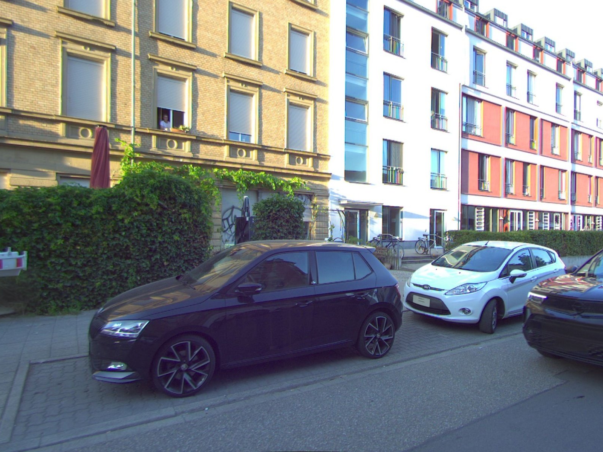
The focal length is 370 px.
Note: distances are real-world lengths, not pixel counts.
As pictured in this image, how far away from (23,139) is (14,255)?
7.71m

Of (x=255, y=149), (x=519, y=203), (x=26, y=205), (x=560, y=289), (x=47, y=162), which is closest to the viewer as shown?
(x=560, y=289)

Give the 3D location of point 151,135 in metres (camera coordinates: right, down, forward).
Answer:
(-5.69, -3.31, 14.23)

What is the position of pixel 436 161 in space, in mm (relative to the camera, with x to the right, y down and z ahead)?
(8355, -3859, 22787)

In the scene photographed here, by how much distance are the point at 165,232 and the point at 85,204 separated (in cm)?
151

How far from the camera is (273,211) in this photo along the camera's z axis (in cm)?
913

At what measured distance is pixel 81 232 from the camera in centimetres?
699

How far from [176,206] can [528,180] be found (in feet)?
95.1

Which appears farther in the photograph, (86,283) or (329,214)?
(329,214)

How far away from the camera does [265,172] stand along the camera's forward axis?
16.4 meters

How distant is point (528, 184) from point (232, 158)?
24.1m

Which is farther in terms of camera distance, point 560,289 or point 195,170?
point 195,170

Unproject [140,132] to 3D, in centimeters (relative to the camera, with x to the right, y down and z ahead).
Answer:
(-604, -337, 1406)

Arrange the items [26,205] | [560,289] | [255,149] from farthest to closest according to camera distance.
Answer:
1. [255,149]
2. [26,205]
3. [560,289]

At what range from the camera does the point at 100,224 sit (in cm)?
713

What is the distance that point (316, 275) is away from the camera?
14.4 feet

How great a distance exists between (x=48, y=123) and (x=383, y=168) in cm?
1527

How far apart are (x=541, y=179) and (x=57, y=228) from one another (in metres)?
32.9

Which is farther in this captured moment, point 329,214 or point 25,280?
point 329,214

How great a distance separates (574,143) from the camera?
32.7 meters

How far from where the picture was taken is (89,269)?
7.09 m

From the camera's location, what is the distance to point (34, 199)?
261 inches

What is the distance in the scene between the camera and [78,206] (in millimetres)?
7018
